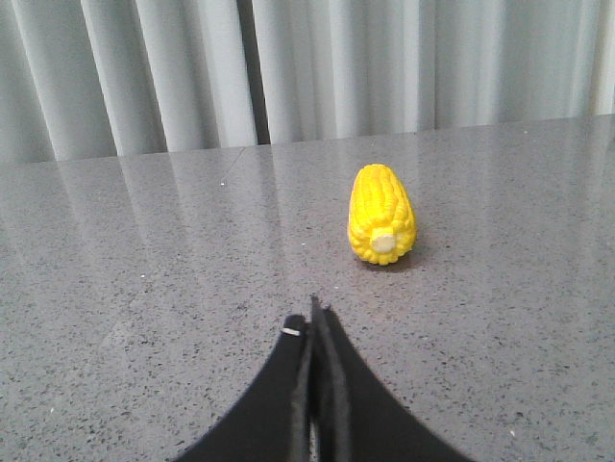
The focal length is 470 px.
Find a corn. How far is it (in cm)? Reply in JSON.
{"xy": [381, 215], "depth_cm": 33.6}
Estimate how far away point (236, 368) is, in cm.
26.4
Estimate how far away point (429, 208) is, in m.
0.453
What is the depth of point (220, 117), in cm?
78.3
